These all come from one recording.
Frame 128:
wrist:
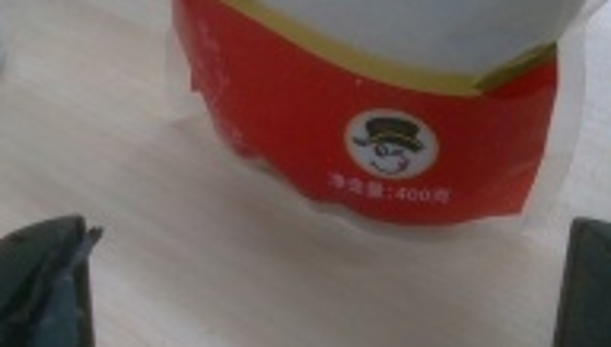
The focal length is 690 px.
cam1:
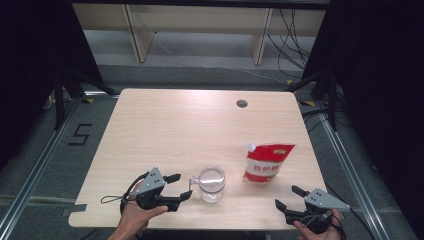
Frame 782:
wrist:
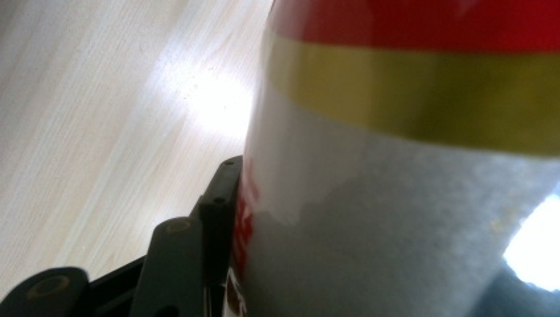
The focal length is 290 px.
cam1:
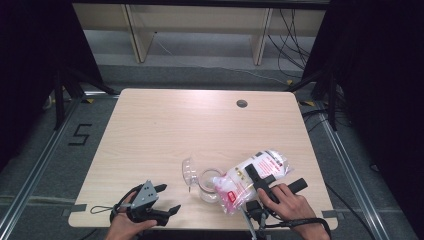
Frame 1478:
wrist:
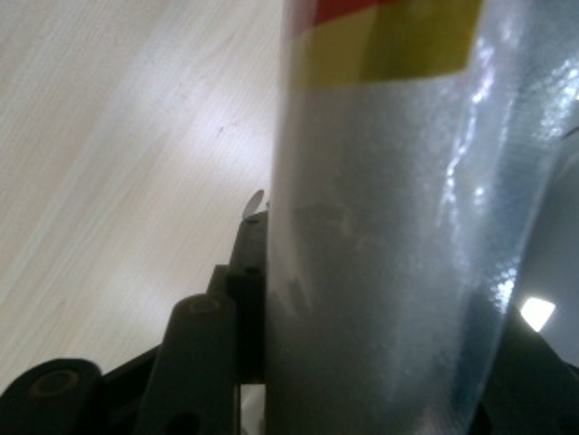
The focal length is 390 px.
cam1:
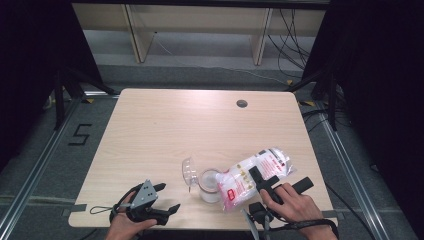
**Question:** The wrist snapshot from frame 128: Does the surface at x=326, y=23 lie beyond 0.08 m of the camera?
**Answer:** Yes

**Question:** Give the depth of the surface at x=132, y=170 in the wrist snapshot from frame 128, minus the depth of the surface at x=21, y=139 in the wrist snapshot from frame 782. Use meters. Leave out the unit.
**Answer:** 0.069

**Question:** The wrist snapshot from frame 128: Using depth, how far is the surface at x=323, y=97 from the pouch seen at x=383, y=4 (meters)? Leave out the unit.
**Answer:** 0.031

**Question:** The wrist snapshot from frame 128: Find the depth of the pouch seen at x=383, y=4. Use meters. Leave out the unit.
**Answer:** 0.145

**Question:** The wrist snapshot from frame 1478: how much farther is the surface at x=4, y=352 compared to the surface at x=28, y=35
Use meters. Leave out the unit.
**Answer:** 0.071

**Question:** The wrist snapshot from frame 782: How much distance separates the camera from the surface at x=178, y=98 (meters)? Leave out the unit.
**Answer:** 0.231

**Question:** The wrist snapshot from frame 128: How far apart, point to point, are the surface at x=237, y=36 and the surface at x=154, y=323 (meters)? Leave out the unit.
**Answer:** 0.077

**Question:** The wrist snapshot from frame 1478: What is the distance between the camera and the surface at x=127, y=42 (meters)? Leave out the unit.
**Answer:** 0.205

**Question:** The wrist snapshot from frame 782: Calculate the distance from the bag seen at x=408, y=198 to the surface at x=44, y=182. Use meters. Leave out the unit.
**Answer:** 0.200

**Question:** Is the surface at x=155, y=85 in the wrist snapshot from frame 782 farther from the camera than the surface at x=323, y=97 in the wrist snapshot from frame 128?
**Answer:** Yes

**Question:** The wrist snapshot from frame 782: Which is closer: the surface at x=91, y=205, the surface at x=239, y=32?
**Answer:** surface at x=91, y=205

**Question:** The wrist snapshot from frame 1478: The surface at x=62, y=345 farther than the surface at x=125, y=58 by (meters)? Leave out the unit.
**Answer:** 0.069

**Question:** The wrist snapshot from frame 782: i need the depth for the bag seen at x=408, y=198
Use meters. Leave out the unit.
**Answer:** 0.055

